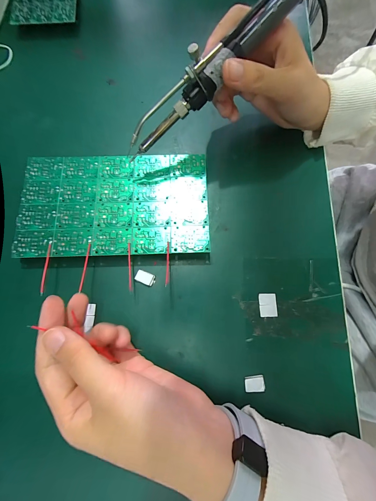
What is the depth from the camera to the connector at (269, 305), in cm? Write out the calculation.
Edge pixels: (268, 293), (268, 317)
Physical span across the line of sight ≈ 2.1 cm
Apparent span = 317 − 293 = 24 px
Focal length ≈ 230 px
Distance from the camera = focal length × physical span / apparent span = 230 × 2.1 / 24 = 20.1 cm
